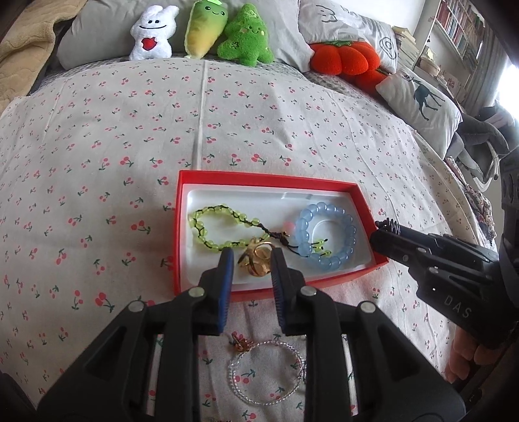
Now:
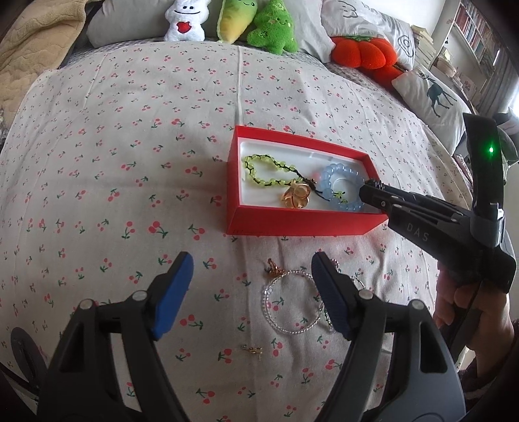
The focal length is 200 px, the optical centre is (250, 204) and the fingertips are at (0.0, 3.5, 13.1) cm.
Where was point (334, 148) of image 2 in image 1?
[314, 182]
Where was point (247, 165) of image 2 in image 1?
[196, 224]
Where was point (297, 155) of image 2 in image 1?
[266, 197]
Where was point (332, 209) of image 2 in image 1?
[311, 270]
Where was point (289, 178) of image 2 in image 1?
[252, 235]
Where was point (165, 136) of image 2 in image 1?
[112, 180]
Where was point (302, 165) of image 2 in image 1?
[272, 210]
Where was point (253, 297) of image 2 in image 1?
[217, 374]
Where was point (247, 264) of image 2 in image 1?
[206, 340]
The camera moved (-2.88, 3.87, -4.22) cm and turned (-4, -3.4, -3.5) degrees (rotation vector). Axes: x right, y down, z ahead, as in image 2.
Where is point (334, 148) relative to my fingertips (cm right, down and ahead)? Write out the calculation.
In image 1: (314, 182)
Lens distortion: too large to triangulate
Estimated depth ≈ 21.8 cm
Right of the camera ≈ 10.1 cm
Down from the camera ≈ -6.8 cm
From the fingertips = (right, down, depth) − fingertips = (10.1, -6.8, 21.8) − (0.0, 3.5, 13.1) = (10.1, -10.3, 8.7) cm
Is that point where the fingertips would close? no
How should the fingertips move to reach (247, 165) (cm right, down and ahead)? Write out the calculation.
In image 1: (196, 224)
Lens distortion: small
Corrected for the turn = (196, 224) rotated by (4, 3.4, 3.5) degrees = (208, 207)
Disparity in y = 207 − 165 = 42 px
Pixels from centre = 207 − 204 = 3 px
Depth = (focal length × move down − pixels from centre × move ahead) ÷ disparity = (200 × 3.87 − 3 × (-4.22)) ÷ 42 = (774 − (-12.66)) ÷ 42 = 786.66 ÷ 42 = 18.7 cm
Right of the camera = (x − centre x) × depth ÷ focal length = (247 − 250) × 18.7 ÷ 200 = -0.3 cm
Down from the camera = (y − centre y) × depth ÷ focal length = (165 − 204) × 18.7 ÷ 200 = -3.6 cm
From the fingertips = (right, down, depth) − fingertips = (-0.3, -3.6, 18.7) − (0.0, 3.5, 13.1) = (-0.3, -7.1, 5.6) cm
Is that point where the fingertips would close? no
